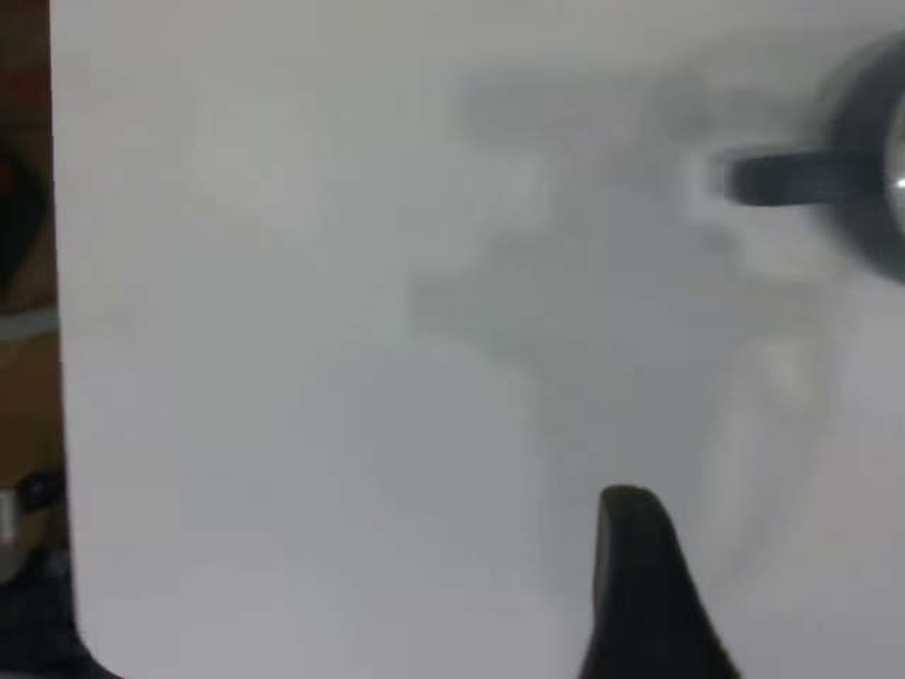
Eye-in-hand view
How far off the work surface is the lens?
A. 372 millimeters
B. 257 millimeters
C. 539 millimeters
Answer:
A.
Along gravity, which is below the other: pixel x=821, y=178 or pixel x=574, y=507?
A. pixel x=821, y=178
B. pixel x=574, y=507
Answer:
B.
